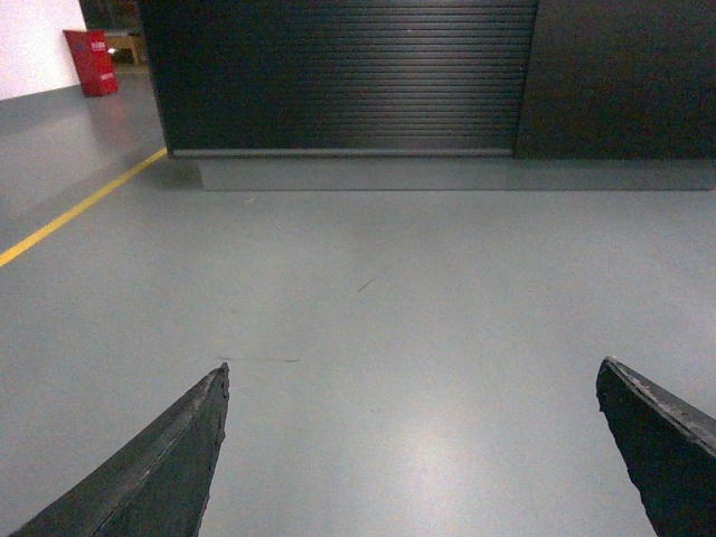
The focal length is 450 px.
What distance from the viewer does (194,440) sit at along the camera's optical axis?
0.267 ft

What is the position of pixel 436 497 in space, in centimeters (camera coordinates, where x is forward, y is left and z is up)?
(71.1, -11.3, -35.1)

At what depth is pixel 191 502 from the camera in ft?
0.273

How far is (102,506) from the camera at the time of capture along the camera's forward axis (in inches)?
2.51

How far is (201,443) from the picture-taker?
0.278 feet

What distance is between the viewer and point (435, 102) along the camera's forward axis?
169.4 cm

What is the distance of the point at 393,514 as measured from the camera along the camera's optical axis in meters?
0.689

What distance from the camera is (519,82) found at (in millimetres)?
1648

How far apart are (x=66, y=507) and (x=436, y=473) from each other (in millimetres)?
759

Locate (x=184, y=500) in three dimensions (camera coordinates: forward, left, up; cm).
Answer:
(8.0, 3.3, -4.0)

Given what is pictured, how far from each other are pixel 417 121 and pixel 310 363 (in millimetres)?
1149

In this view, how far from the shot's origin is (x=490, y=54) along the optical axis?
63.16 inches

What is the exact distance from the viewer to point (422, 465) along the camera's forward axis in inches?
29.83

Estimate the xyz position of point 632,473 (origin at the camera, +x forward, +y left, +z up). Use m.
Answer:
(0.086, -0.052, -0.038)
